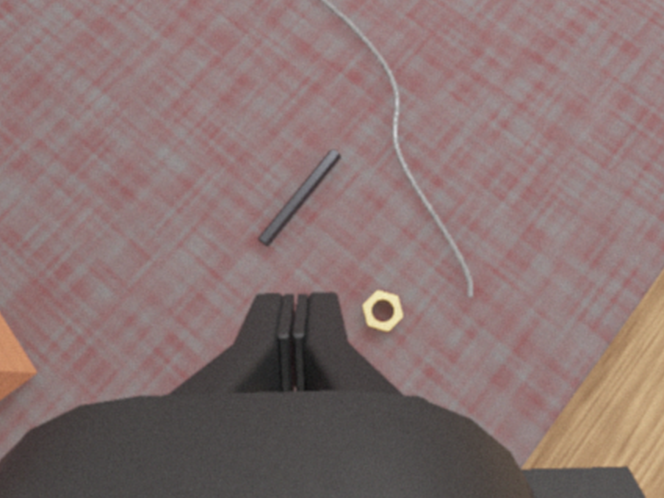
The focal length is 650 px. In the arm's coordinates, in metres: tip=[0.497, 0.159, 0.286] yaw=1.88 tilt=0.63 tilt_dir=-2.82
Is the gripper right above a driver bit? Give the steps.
Driver bit: pixel (299, 198)
Going straight down, the gripper lands at: (334, 365)
Gap right in the picture ~ -0.017 m
Gap up in the picture ~ 0.094 m
Picture right, in the arm's axes = (cos(yaw), sin(yaw)) = (cos(1.88), sin(1.88)) = (-0.304, 0.953)
Picture up, in the arm's axes = (-sin(yaw), cos(yaw)) = (-0.953, -0.304)
Move = gap right * picture right + gap up * picture up = -0.017 * (-0.304, 0.953) + 0.094 * (-0.953, -0.304) = (-0.084, -0.045) m
Target = tip + move = (0.497, 0.159) + (-0.084, -0.045) = (0.413, 0.114) m
Distance to move = sqrt((-0.084)**2 + (-0.045)**2) = 0.095 m
Lined up (within 0.02 m)? 0.095 >= 0.02, so no
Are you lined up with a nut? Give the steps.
Nut: pixel (392, 303)
Going straight down, the gripper lands at: (334, 365)
Gap right in the picture ~ 0.032 m
Gap up in the picture ~ 0.033 m
Picture right, in the arm's axes = (cos(yaw), sin(yaw)) = (cos(1.88), sin(1.88)) = (-0.304, 0.953)
Picture up, in the arm's axes = (-sin(yaw), cos(yaw)) = (-0.953, -0.304)
Move = gap right * picture right + gap up * picture up = 0.032 * (-0.304, 0.953) + 0.033 * (-0.953, -0.304) = (-0.041, 0.020) m
Target = tip + move = (0.497, 0.159) + (-0.041, 0.020) = (0.456, 0.179) m
Distance to move = sqrt((-0.041)**2 + 0.020**2) = 0.046 m
Lined up (within 0.02 m)? 0.046 >= 0.02, so no
